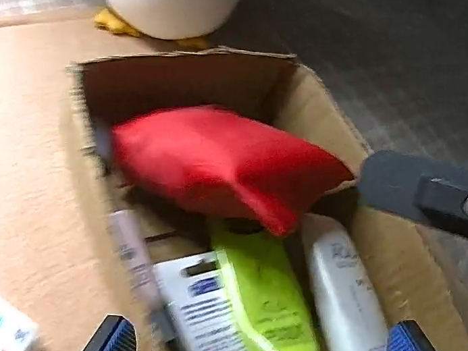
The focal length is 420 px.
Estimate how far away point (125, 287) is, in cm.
16.7
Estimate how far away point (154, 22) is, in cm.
30.9
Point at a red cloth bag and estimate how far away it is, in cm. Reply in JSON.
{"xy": [219, 162], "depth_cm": 20.0}
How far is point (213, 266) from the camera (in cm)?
23.5
